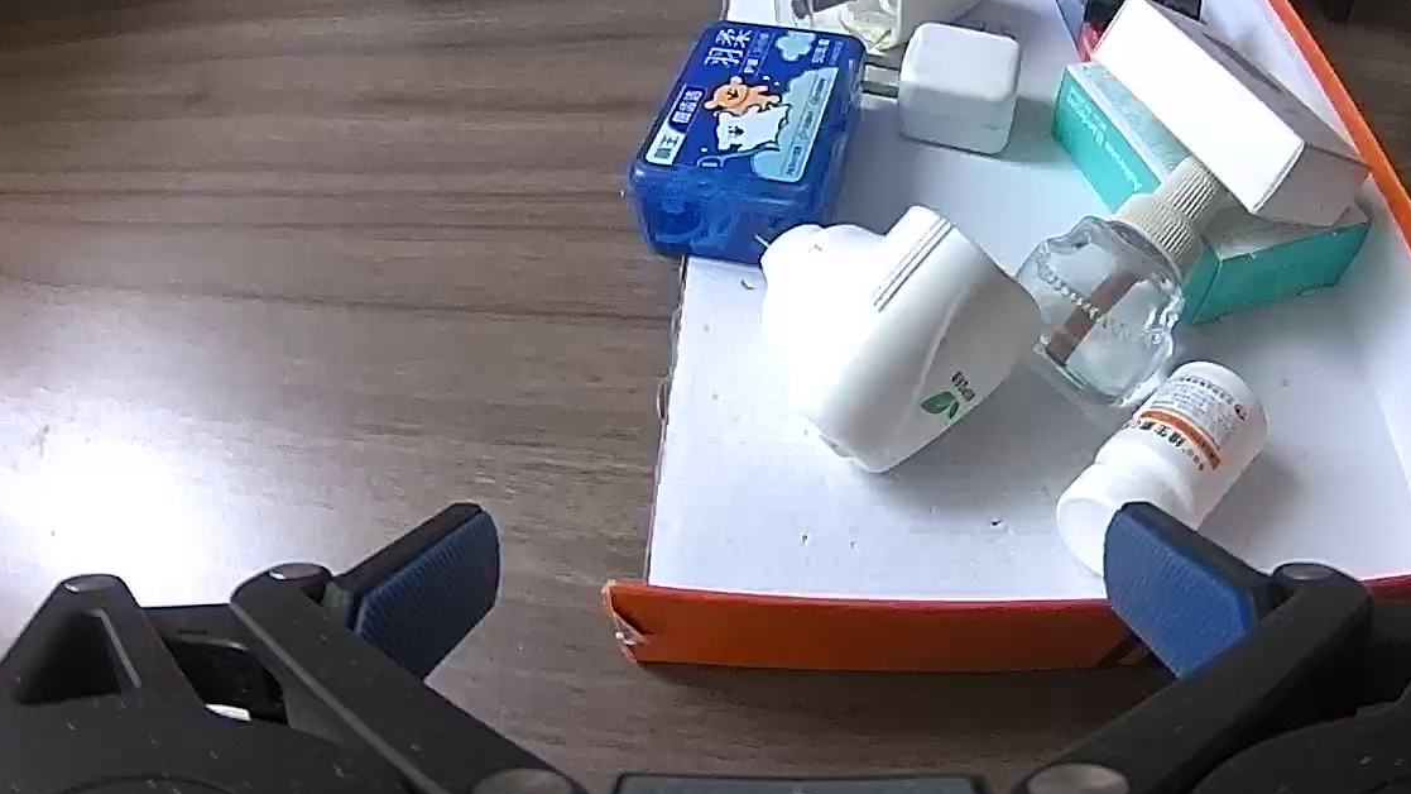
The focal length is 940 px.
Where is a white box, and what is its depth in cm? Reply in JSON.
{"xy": [1233, 115], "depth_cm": 23.6}
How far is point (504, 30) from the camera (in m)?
0.379
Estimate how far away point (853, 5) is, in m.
0.338
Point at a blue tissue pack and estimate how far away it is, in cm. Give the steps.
Location: (742, 156)
Opposite edges: (650, 130), (843, 157)
Apparent span = sqrt((843 - 650)^2 + (157 - 130)^2) = 195 px
True span: about 6.0 cm
Depth = focal length * true span / apparent span = 940 * 6.0 / 195 = 28.9 cm
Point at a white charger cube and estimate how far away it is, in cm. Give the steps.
Location: (959, 75)
Opposite edges: (900, 76), (1015, 98)
Apparent span = sqrt((1015 - 900)^2 + (98 - 76)^2) = 117 px
True span: about 4.0 cm
Depth = focal length * true span / apparent span = 940 * 4.0 / 117 = 32.1 cm
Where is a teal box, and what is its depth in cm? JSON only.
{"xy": [1253, 258], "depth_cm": 26.0}
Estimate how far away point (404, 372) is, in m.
0.261
